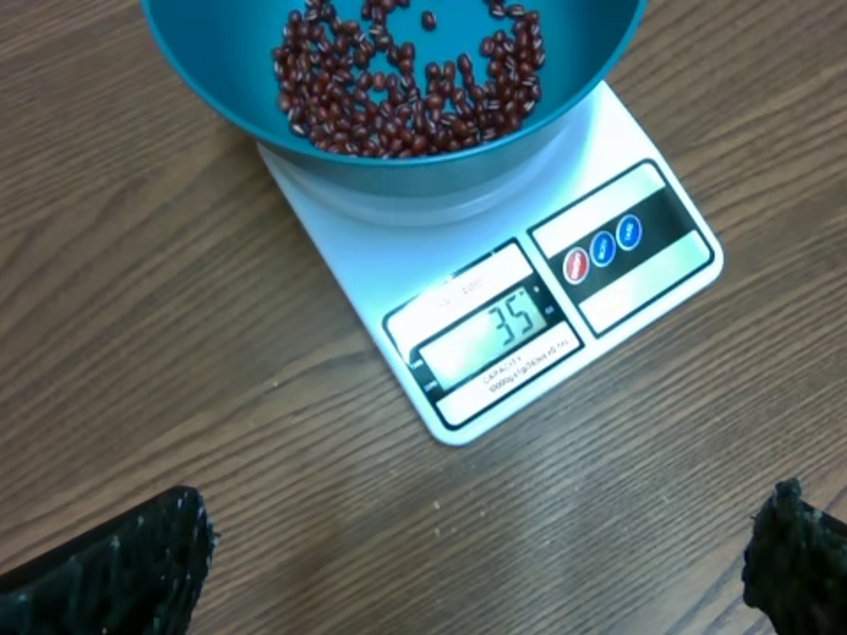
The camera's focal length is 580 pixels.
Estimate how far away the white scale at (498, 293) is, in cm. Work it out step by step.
Real span: about 15.0 cm
Edge pixels: (351, 304), (639, 128)
Span in pixels = sqrt((639 - 351)^2 + (304 - 128)^2) = 338 px
Depth = focal length * real span / span in pixels = 580 * 15.0 / 338 = 25.7 cm
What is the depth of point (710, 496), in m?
0.246
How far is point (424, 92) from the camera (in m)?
0.239
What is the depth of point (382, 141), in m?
0.230
